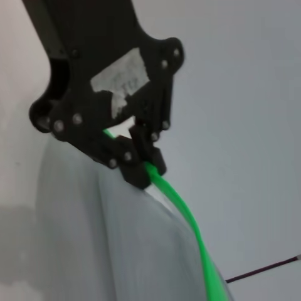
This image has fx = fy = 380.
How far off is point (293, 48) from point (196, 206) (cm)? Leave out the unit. 21.3
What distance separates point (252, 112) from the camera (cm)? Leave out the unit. 44.4
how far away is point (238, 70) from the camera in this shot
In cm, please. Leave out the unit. 45.6
